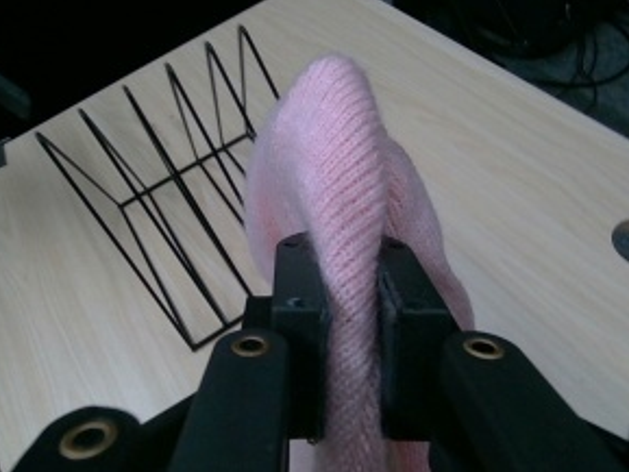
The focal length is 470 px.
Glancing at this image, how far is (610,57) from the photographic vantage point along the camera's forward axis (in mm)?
1476

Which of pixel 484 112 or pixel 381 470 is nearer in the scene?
pixel 381 470

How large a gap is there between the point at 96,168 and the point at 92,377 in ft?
0.794

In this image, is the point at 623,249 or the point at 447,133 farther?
the point at 447,133

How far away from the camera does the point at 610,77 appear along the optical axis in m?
1.433

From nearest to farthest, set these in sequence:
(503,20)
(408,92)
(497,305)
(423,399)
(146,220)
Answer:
(423,399)
(497,305)
(146,220)
(408,92)
(503,20)

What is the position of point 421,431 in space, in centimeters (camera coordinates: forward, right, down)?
(8.0, 1.8, 3.3)

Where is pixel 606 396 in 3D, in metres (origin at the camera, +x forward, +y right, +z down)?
(0.338, 0.202, 0.112)

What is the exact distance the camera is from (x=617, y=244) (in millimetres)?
403

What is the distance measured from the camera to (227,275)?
0.424m

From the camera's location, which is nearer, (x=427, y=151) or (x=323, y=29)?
(x=427, y=151)

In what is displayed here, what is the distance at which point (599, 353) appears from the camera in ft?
1.160

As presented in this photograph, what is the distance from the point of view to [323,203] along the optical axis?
9.1 cm

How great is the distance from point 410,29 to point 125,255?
0.426m

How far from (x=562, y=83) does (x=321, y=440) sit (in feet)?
5.301

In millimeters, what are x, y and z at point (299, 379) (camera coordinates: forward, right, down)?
(78, -3, 24)

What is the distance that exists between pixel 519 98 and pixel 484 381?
0.501 meters

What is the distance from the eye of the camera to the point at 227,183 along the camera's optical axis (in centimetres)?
48.4

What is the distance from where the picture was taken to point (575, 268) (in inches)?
15.43

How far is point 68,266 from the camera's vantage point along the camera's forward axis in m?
0.451

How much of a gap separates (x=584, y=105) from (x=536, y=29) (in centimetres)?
26.9

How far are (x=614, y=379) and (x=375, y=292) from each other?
1.103 feet

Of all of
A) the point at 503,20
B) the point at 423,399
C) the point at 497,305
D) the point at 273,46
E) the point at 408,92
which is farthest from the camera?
the point at 503,20
